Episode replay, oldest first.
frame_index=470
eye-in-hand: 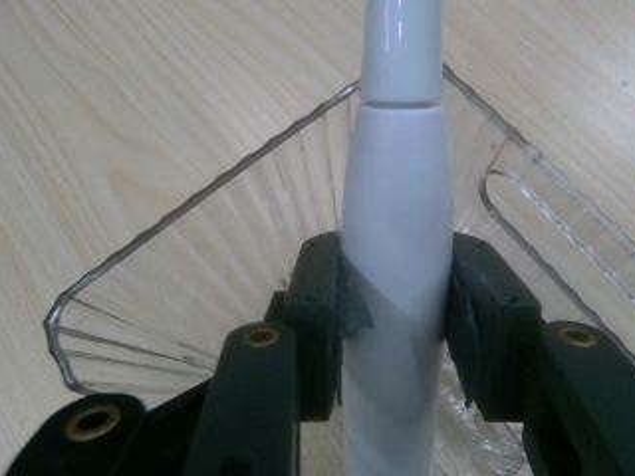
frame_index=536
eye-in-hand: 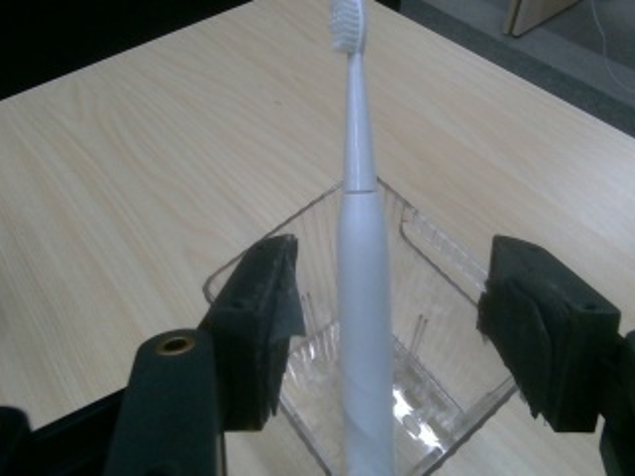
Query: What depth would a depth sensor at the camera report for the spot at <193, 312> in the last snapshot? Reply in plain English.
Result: Depth: 29.2 cm.
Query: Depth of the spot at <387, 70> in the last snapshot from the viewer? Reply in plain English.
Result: 43.7 cm, roughly.
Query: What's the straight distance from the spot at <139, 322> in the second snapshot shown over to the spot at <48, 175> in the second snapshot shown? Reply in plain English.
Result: Close to 17.8 cm.
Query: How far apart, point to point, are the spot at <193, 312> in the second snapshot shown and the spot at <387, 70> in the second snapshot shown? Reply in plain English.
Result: That's roughly 30.6 cm.
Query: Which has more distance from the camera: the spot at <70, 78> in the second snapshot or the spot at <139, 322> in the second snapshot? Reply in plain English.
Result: It would be the spot at <70, 78> in the second snapshot.
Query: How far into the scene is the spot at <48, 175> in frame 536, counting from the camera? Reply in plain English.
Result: The camera is 38.0 cm from the spot at <48, 175> in frame 536.
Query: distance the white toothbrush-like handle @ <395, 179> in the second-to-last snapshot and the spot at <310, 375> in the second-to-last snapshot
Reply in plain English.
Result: Somewhere around 3.9 cm.
